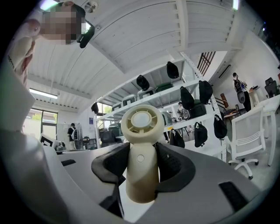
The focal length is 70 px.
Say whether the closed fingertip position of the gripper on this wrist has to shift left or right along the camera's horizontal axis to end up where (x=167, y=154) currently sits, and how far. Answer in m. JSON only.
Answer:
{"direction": "right", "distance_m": 0.036}

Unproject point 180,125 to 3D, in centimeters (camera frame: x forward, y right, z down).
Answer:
(63.8, 39.6, 14.9)

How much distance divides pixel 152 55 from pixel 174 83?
3.538 ft

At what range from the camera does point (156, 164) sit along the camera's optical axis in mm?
75

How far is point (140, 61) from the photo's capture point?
5.533ft

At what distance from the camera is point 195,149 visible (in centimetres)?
65.7

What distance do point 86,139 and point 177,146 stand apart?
172.6 cm

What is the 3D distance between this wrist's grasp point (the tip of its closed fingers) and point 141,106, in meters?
0.063

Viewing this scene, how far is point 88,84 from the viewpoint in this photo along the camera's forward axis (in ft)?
6.310

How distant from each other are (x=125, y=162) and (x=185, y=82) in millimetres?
1622

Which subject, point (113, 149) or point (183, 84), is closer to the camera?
point (113, 149)

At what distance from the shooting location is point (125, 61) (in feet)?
5.224

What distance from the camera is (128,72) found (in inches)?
70.26

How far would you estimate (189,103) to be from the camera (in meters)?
0.578

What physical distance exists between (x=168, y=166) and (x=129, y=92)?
4.692 ft

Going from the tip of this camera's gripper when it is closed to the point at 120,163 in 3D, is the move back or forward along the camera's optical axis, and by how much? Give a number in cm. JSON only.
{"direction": "back", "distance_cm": 3.6}

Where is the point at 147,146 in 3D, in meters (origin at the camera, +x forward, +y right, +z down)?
(0.088, 0.007, 0.049)

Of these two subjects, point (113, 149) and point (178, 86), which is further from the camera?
point (178, 86)

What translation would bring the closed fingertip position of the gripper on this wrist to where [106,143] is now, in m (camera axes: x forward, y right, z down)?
(0.764, -0.537, 0.431)

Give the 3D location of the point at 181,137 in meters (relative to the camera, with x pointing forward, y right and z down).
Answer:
(0.597, 0.392, 0.260)

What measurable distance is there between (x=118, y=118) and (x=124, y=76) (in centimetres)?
133.3

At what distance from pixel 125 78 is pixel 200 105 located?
6.733ft

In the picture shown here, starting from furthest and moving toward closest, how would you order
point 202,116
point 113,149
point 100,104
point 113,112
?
point 100,104
point 113,112
point 202,116
point 113,149

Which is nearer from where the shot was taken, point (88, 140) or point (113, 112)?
point (113, 112)

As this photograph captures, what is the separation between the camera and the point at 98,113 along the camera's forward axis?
501.8 cm

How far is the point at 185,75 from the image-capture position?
1.041 meters

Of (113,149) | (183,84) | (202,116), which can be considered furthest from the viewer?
(183,84)
